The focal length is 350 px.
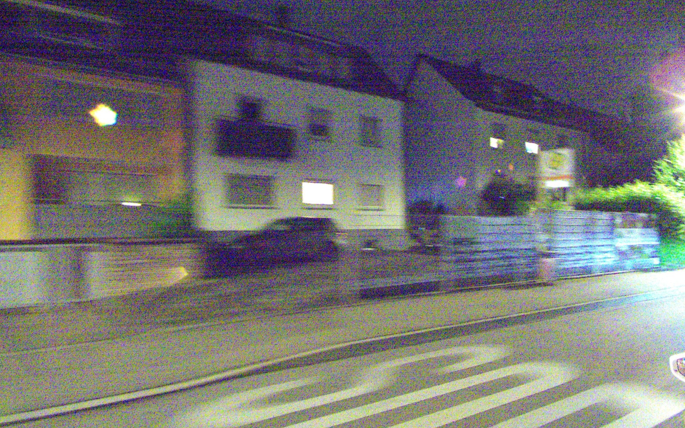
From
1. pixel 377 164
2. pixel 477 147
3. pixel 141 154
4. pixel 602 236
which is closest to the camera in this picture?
pixel 602 236

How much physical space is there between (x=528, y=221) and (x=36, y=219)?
14.8 m

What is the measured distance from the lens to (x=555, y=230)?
33.1 feet

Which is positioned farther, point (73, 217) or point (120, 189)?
point (120, 189)

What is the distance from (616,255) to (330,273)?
984cm

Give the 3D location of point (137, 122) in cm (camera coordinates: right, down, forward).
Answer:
(-740, -317, 1282)

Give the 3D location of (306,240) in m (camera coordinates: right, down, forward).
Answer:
(-1.16, 0.81, 11.49)

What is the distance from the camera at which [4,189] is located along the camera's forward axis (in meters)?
10.9

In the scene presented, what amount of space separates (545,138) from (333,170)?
15.6 m

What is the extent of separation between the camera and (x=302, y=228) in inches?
453

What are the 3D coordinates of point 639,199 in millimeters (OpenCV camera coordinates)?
(11081, -513, 13123)

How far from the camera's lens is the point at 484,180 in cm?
1997

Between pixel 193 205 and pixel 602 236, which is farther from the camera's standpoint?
pixel 602 236

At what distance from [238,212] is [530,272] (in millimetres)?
10034

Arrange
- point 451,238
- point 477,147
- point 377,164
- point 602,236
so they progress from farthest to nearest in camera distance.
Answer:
1. point 477,147
2. point 377,164
3. point 602,236
4. point 451,238

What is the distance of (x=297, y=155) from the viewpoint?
14.7 metres

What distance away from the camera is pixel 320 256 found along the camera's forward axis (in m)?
12.1

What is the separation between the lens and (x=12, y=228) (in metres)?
11.0

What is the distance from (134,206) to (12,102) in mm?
5020

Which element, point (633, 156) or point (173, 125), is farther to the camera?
point (633, 156)

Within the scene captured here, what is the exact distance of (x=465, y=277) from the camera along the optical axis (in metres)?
8.41

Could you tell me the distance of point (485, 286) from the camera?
25.8 ft

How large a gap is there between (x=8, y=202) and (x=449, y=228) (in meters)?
13.1
